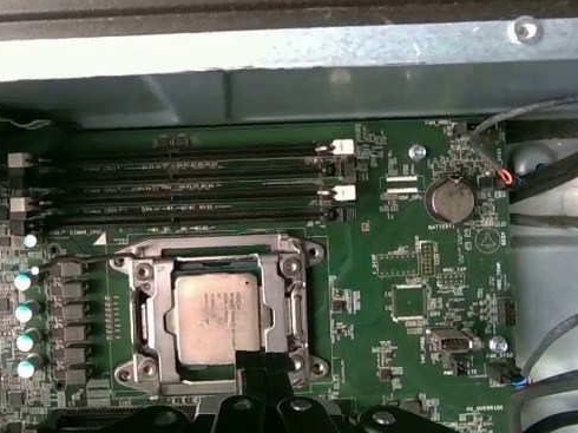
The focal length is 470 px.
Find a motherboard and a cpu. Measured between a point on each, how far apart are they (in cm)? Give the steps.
Motherboard: pixel (406, 299), depth ≈ 22.5 cm
Cpu: pixel (217, 317), depth ≈ 21.7 cm
Difference in the image plane ≈ 9.1 cm
Depth difference = 22.5 − 21.7 = 0.8 cm
Total distance = √(difference in the image plane² + depth difference²) = √(9.1² + 0.8²) = 9.1 cm
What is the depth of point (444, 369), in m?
0.22
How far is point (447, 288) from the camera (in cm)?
22.5
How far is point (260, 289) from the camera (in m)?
0.22
